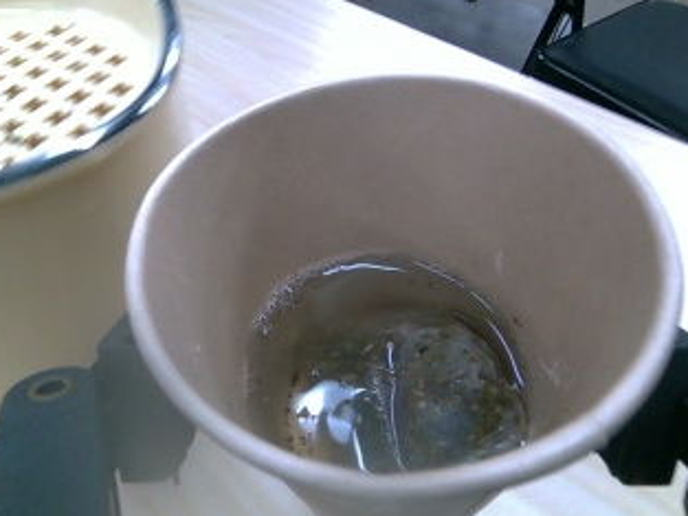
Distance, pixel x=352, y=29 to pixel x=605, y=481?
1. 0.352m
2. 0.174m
1.

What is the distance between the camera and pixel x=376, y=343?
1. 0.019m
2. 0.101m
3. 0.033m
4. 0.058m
2.

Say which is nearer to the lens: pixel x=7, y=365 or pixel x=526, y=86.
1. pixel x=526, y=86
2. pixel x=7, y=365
2.

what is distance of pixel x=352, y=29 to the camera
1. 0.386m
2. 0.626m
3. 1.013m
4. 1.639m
1.

